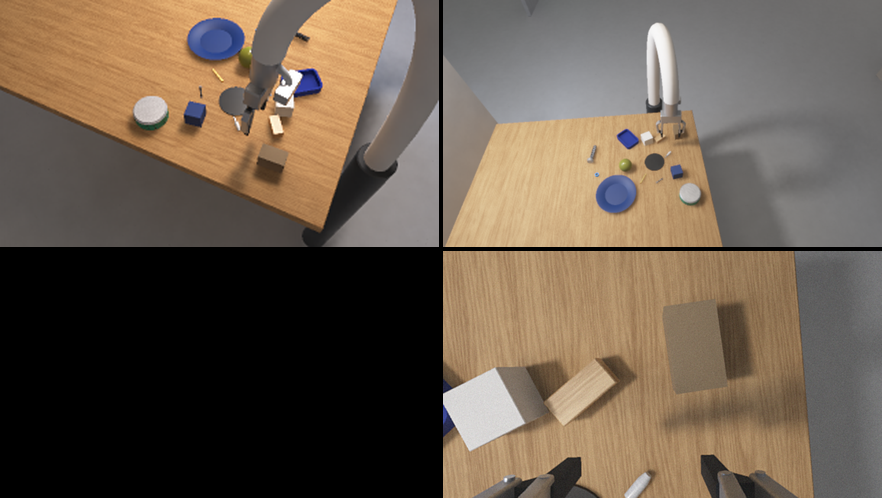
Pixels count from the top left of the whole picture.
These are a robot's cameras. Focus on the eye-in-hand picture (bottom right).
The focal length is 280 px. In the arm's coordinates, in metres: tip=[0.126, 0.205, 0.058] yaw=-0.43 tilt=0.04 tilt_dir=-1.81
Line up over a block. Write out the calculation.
Block: pixel (581, 391)
Spot straight below the gripper: (645, 432)
Offset right in the picture ≈ -0.047 m
Offset up in the picture ≈ 0.039 m
Picture right, in the arm's axes = (cos(yaw), sin(yaw)) = (cos(-0.43), sin(-0.43)) = (0.909, -0.417)
Picture up, in the arm's axes = (-sin(yaw), cos(yaw)) = (0.417, 0.909)
Move = offset right × picture right + offset up × picture up = -0.047 × (0.909, -0.417) + 0.039 × (0.417, 0.909) = (-0.026, 0.055) m
Goal = tip + move = (0.126, 0.205) + (-0.026, 0.055) = (0.100, 0.260) m
Distance to move = √((-0.026)² + 0.055²) = 0.061 m
Lined up already (within 0.02 m)? 0.061 ≥ 0.02, so no
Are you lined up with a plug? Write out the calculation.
Plug: pixel (638, 486)
Spot straight below the gripper: (645, 432)
Offset right in the picture ≈ -0.006 m
Offset up in the picture ≈ -0.041 m
Picture right, in the arm's axes = (cos(yaw), sin(yaw)) = (cos(-0.43), sin(-0.43)) = (0.909, -0.417)
Picture up, in the arm's axes = (-sin(yaw), cos(yaw)) = (0.417, 0.909)
Move = offset right × picture right + offset up × picture up = -0.006 × (0.909, -0.417) + (-0.041) × (0.417, 0.909) = (-0.023, -0.035) m
Goal = tip + move = (0.126, 0.205) + (-0.023, -0.035) = (0.103, 0.170) m
Distance to move = √((-0.023)² + (-0.035)²) = 0.042 m
Lined up (within 0.02 m)? 0.042 ≥ 0.02, so no
